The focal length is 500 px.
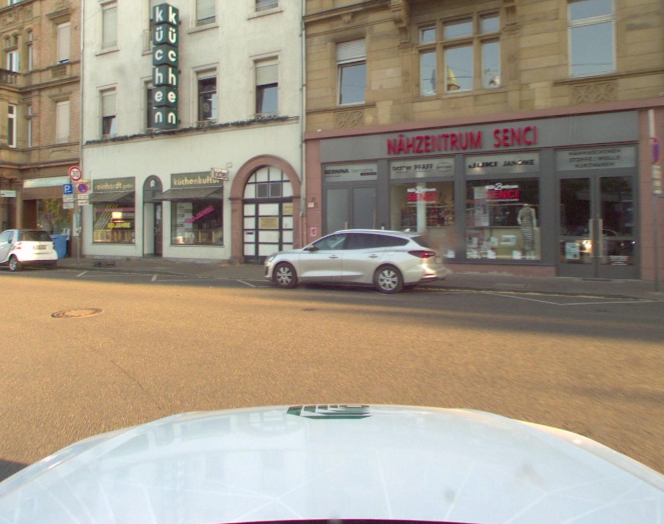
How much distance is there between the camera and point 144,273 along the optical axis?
1750 cm

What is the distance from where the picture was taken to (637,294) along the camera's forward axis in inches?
434

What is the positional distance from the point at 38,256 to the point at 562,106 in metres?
18.3

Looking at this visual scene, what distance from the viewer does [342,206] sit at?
16898mm

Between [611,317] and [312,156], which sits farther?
[312,156]

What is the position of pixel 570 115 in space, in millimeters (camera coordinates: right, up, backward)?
(6479, 3975, -13566)

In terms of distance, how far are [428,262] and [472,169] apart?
4846 mm

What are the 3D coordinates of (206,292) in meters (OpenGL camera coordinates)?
(-2.90, -0.66, -11.57)

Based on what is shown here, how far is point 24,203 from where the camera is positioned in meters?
24.7

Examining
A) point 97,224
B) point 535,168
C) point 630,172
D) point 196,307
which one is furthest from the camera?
point 97,224

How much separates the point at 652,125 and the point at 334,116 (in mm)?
9152

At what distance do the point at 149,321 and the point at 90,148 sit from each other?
17.5m

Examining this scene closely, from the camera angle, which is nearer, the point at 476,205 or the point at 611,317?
the point at 611,317

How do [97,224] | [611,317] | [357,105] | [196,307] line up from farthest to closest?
1. [97,224]
2. [357,105]
3. [196,307]
4. [611,317]

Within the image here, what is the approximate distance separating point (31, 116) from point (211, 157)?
11.5m

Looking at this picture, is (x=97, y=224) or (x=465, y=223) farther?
(x=97, y=224)

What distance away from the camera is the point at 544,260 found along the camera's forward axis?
14.1 meters

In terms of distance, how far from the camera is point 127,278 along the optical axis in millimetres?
15474

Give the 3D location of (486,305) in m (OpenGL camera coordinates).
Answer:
(2.84, -0.77, -9.56)

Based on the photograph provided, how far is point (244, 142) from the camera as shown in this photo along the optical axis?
18447 millimetres

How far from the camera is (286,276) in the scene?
12665 millimetres

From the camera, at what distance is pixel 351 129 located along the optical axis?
16275 mm

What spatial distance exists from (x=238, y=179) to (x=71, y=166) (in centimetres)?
696
